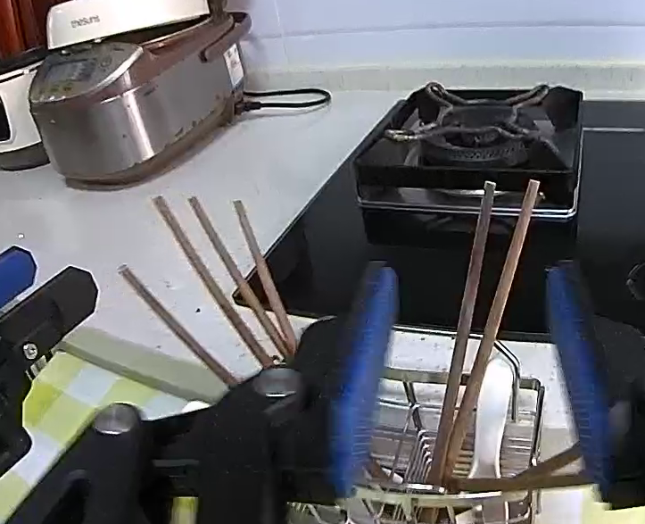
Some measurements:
nearer of the surface at <38, 61> and the surface at <160, 376>:
The surface at <160, 376>.
the surface at <327, 422> or the surface at <191, 316> in front:
The surface at <327, 422>.
the surface at <9, 126> camera range:
80.8 cm.
foreground pick, the surface at <69, 388> vs the surface at <10, 113>:
The surface at <69, 388>.
3D dist the surface at <191, 316> to the surface at <327, 422>:
39.8 cm.
